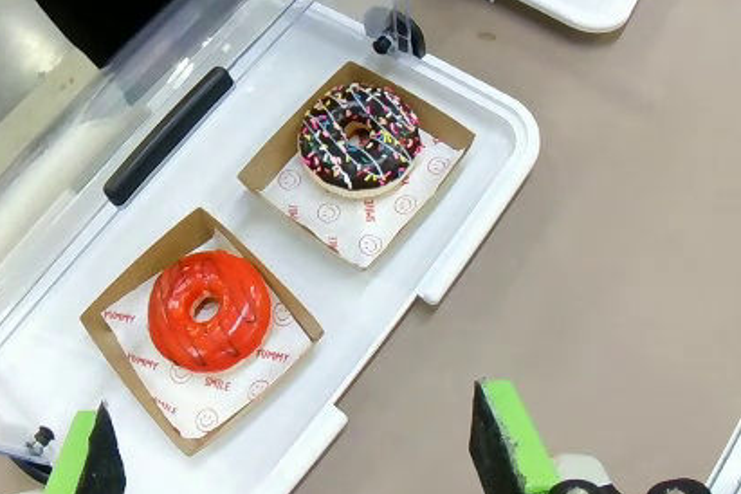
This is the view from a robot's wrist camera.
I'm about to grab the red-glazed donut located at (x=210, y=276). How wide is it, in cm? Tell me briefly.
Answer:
About 8.9 cm.
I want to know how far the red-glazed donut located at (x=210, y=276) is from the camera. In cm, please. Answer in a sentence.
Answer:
The depth is 46.6 cm.
